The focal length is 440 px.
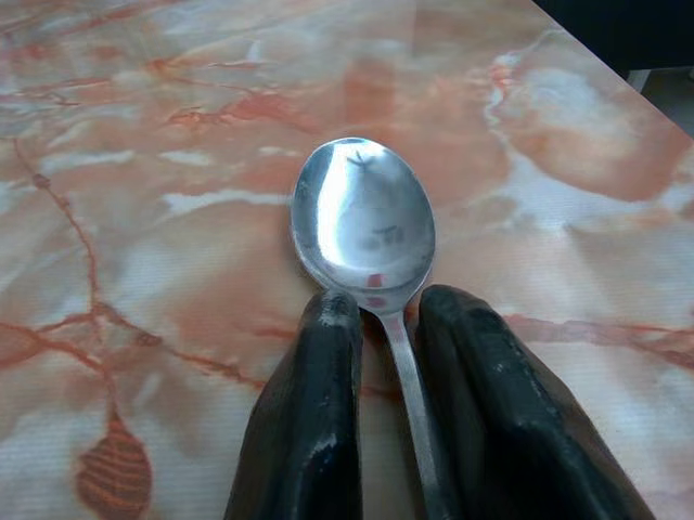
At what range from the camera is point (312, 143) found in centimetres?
17.6

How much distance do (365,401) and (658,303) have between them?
0.08 metres

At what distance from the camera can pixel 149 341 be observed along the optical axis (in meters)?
0.12

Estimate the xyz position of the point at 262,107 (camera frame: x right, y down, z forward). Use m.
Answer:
(-0.038, -0.067, 0.200)

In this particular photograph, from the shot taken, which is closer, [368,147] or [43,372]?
[43,372]

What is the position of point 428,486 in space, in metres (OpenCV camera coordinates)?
(0.015, 0.043, 0.081)

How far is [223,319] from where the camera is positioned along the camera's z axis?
119mm

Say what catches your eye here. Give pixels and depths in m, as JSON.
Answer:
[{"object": "spoon", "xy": [362, 221], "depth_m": 0.134}]

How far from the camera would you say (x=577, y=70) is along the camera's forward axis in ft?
0.68

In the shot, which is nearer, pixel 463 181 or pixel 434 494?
pixel 434 494

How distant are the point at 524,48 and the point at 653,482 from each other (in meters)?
0.21

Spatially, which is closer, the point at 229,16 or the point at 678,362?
the point at 678,362

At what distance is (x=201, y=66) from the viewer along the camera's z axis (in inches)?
9.36

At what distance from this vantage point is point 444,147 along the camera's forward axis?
6.62 inches

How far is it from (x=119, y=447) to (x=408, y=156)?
0.418ft

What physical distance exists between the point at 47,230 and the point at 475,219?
0.467ft

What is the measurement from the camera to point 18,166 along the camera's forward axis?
0.18 meters

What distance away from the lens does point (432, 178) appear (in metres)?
0.15
